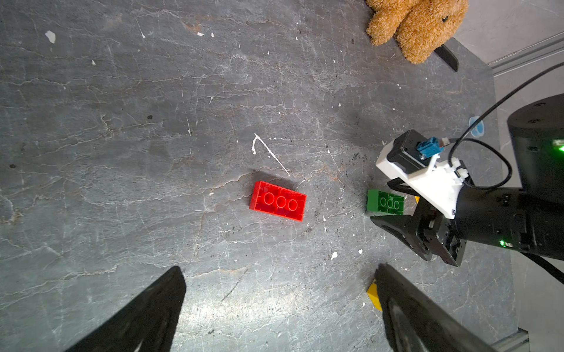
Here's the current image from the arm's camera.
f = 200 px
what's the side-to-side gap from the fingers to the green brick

Something like 16.1 centimeters to the right.

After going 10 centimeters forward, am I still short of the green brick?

Yes.

